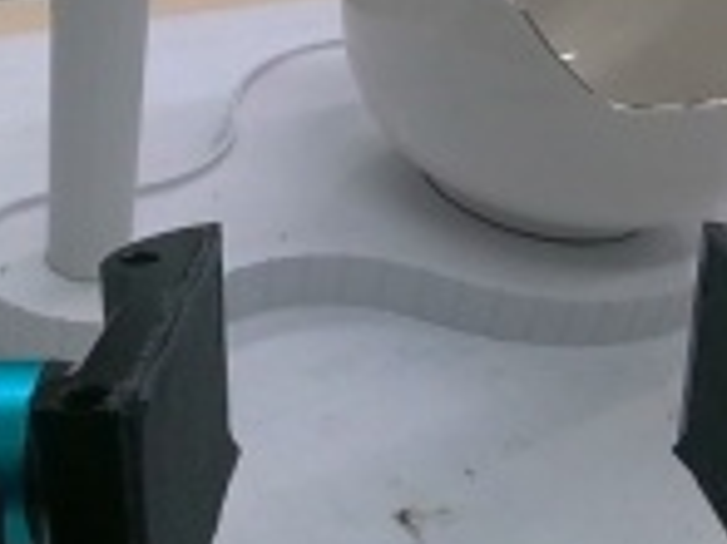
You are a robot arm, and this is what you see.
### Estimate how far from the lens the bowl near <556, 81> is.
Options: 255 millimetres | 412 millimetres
255 millimetres

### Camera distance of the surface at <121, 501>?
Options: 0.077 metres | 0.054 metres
0.077 metres

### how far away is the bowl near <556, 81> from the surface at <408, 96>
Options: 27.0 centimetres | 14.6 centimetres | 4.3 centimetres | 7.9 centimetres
4.3 centimetres

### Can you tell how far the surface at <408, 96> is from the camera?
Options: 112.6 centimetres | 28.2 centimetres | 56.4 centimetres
28.2 centimetres

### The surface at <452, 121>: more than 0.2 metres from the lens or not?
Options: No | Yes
Yes

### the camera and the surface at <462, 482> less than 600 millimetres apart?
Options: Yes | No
Yes

